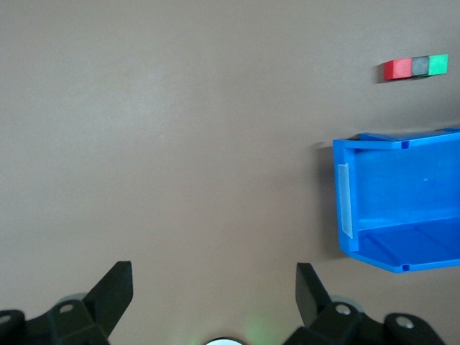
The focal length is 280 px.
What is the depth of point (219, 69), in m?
0.565
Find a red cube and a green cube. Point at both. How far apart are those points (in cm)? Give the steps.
Red cube: at (397, 68), depth ~ 53.0 cm
Green cube: at (438, 61), depth ~ 52.8 cm
Gap across the image ~ 8.0 cm
Depth gap = 53.0 - 52.8 = 0.2 cm
Total distance = sqrt(gap across the image**2 + depth gap**2) = sqrt(8.0**2 + 0.2**2) = 8.0 cm
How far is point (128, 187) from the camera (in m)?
0.619
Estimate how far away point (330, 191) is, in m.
0.613
